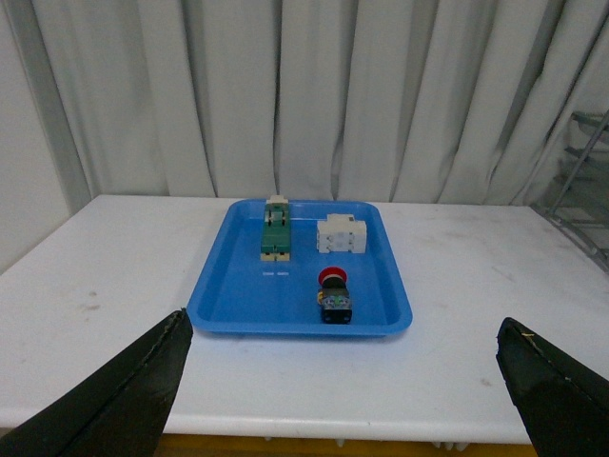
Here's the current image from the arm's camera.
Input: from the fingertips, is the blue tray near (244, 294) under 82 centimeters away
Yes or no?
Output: Yes
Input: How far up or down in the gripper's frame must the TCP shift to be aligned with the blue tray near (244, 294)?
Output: Down 26.0 centimeters
